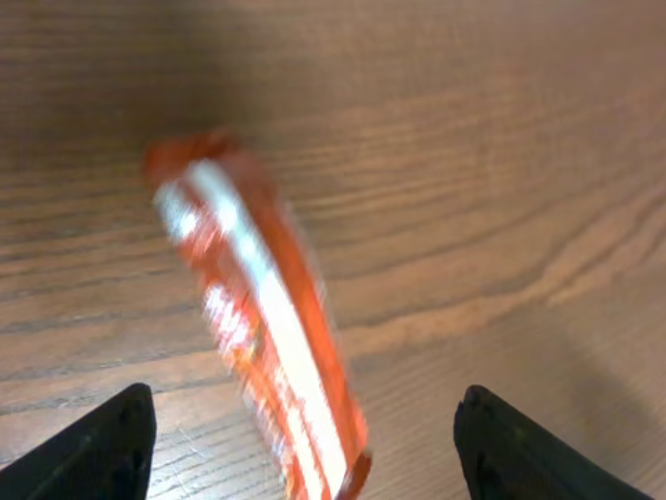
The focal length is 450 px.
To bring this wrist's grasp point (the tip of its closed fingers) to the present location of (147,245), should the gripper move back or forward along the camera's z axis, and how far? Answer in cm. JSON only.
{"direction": "forward", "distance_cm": 8.6}

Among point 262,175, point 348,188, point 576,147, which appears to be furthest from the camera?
point 576,147

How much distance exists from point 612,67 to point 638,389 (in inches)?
8.72

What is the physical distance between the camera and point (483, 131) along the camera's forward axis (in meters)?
0.265

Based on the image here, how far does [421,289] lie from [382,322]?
29 mm

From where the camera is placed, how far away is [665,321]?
0.335 m

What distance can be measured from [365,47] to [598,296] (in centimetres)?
21.8

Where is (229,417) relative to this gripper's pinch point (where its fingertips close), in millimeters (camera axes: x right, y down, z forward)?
(-38, 39, 99)

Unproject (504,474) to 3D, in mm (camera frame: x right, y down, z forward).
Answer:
(28, 37, 76)

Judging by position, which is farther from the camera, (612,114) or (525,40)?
(612,114)

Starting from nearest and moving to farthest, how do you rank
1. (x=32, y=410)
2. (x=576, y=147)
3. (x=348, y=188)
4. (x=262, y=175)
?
(x=32, y=410), (x=262, y=175), (x=348, y=188), (x=576, y=147)

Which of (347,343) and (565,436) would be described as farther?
(565,436)

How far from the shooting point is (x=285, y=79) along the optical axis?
211 millimetres

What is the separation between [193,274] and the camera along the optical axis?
189 mm

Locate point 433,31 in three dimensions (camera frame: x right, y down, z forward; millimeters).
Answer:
(55, -121, 252)

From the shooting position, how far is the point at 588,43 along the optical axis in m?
0.311

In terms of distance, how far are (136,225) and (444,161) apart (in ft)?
0.535

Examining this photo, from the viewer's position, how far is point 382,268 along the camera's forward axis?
0.231m

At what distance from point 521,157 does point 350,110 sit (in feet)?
0.384

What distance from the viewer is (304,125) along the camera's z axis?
215 mm

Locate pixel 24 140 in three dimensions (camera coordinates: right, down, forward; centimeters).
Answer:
(-11.7, -4.1, 16.2)

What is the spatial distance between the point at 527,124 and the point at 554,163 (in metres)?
0.031

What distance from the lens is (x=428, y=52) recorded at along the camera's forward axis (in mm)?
250

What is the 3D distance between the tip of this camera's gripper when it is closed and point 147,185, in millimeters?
127

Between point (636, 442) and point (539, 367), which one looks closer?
point (539, 367)

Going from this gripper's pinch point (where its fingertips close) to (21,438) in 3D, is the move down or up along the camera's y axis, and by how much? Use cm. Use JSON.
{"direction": "down", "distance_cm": 3.6}

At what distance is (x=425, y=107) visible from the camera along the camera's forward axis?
24.7cm
